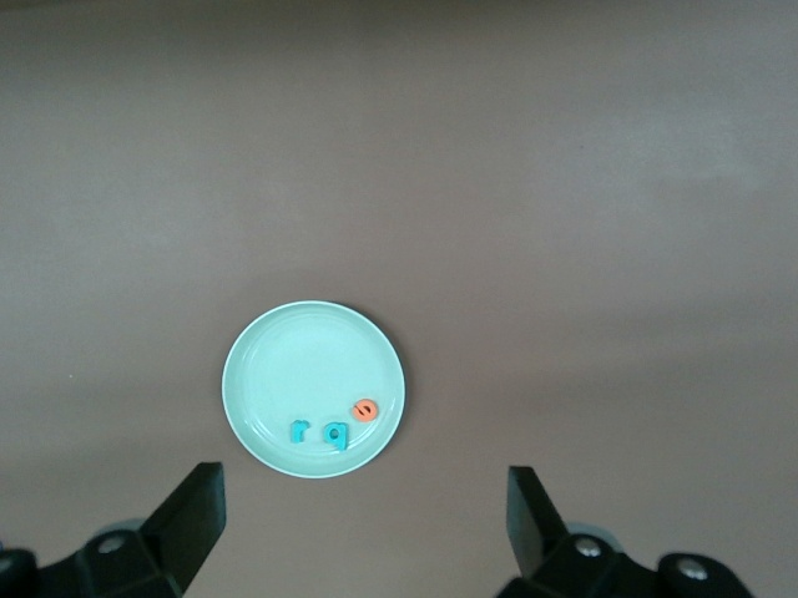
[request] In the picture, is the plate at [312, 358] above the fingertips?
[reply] Yes.
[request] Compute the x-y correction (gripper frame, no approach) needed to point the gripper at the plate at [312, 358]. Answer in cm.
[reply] It's 8.6 centimeters to the left and 4.8 centimeters down.
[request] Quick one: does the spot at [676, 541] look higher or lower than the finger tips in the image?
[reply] In the image, the spot at [676, 541] appears lower than the finger tips.
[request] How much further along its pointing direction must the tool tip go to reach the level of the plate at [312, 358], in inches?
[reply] 14.7 inches along the approach axis.
